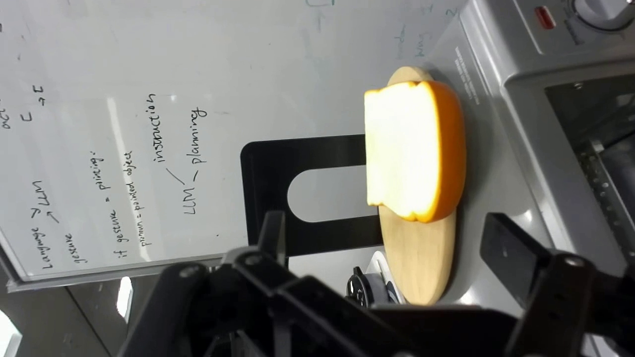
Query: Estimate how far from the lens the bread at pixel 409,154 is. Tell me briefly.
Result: Looks like 26.2 centimetres.
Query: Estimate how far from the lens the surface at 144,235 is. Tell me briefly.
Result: Looks like 112.6 centimetres.
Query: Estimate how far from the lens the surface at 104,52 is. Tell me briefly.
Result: Looks like 80.6 centimetres.
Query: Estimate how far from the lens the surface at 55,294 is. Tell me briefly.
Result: Looks like 347.7 centimetres.
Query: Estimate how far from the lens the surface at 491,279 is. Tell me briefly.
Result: Looks like 24.7 centimetres.
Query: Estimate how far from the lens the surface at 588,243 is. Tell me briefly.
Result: Looks like 19.1 centimetres.
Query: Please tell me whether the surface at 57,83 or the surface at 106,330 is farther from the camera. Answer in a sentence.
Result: That's the surface at 106,330.
